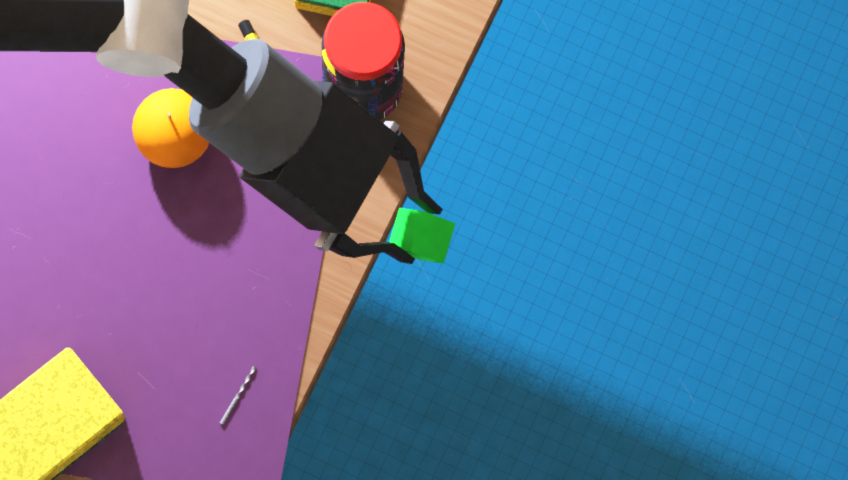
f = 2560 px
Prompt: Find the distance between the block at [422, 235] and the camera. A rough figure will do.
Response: 1.7 m

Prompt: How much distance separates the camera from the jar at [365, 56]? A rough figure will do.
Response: 2.0 m

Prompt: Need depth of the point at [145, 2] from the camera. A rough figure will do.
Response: 1.6 m

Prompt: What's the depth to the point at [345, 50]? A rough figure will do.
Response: 2.0 m

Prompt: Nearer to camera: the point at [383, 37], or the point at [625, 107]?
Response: the point at [383, 37]

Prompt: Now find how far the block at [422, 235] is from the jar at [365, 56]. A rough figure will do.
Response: 0.3 m

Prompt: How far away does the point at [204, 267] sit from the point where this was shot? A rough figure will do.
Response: 2.0 m

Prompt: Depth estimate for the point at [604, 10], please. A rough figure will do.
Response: 2.9 m

